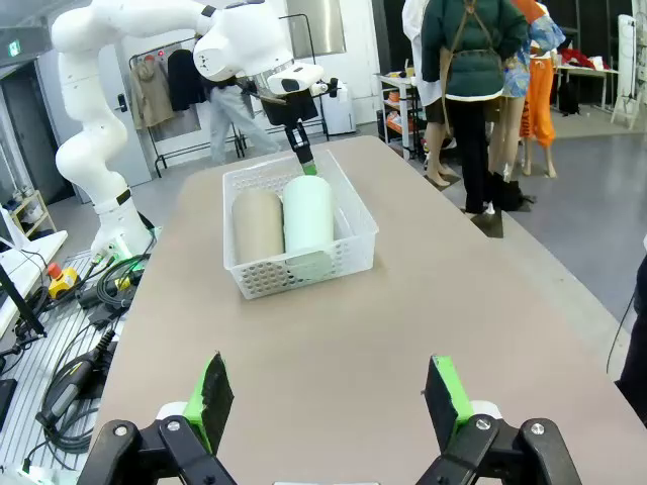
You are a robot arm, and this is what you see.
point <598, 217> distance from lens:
1.97 meters.
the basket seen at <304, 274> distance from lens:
0.50 meters.
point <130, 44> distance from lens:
3.07 meters.
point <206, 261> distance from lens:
0.62 meters.
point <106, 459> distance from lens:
0.07 meters.
